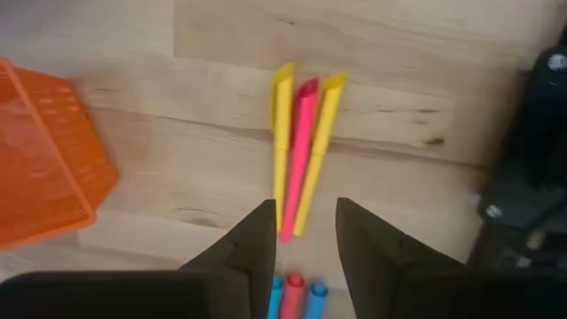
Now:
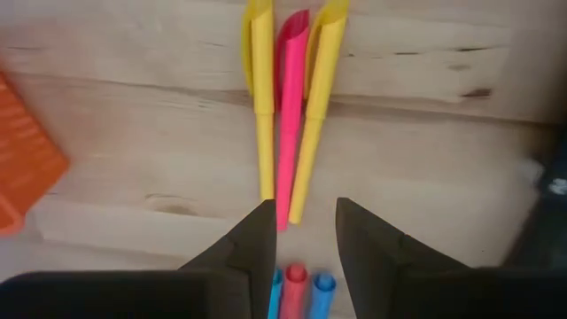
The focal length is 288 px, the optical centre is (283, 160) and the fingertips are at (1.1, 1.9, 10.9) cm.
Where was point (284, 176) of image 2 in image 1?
[292, 197]
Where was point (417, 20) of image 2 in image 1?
[391, 90]
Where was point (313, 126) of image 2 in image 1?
[316, 159]
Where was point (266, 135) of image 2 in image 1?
[281, 164]
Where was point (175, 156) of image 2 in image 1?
[207, 177]
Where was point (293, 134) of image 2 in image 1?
[301, 164]
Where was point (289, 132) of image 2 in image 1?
[298, 163]
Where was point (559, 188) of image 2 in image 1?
[493, 212]
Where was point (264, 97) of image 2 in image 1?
[282, 137]
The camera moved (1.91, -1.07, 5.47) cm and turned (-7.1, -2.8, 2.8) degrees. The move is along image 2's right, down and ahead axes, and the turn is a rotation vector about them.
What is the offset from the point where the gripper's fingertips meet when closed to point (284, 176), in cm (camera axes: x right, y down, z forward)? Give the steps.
Same point in image 1: (292, 197)
Lens distortion: small
Corrected for the turn = (292, 197) rotated by (7.1, 2.8, -2.8) degrees = (307, 160)
Disparity in x = 307 - 284 = 23 px
Pixels from centre = 307 - 283 = 24 px
Depth = (focal length * move right - pixels from centre * move ahead) / disparity = (288 * 1.91 - 24 * 5.47) / 23 = (550.08 - 131.28) / 23 = 418.8 / 23 = 18.2 cm
Right of the camera = (x - centre x) * depth / focal length = (284 - 283) * 18.2 / 288 = 0.1 cm
Down from the camera = (y - centre y) * depth / focal length = (176 - 160) * 18.2 / 288 = 1.0 cm
Offset = (right, down, depth) - fingertips = (0.1, 1.0, 18.2) - (1.1, 1.9, 10.9) = (-1.0, -0.9, 7.3) cm
If I closed now, would that point be between the fingertips? no
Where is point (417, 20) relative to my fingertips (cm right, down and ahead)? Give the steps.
Same point in image 1: (391, 90)
Lens distortion: small
Corrected for the turn = (391, 90) rotated by (7.1, 2.8, -2.8) degrees = (407, 43)
Disparity in y = 43 - 20 = 23 px
Pixels from centre = 43 - 160 = -117 px
Depth = (focal length * move down - pixels from centre * move ahead) / disparity = (288 * (-1.07) - (-117) * 5.47) / 23 = (-308.16 - (-639.99)) / 23 = 331.83 / 23 = 14.4 cm
Right of the camera = (x - centre x) * depth / focal length = (417 - 283) * 14.4 / 288 = 6.7 cm
Down from the camera = (y - centre y) * depth / focal length = (20 - 160) * 14.4 / 288 = -7.0 cm
Offset = (right, down, depth) - fingertips = (6.7, -7.0, 14.4) - (1.1, 1.9, 10.9) = (5.6, -8.9, 3.5) cm
If I closed now, would that point be between the fingertips? no
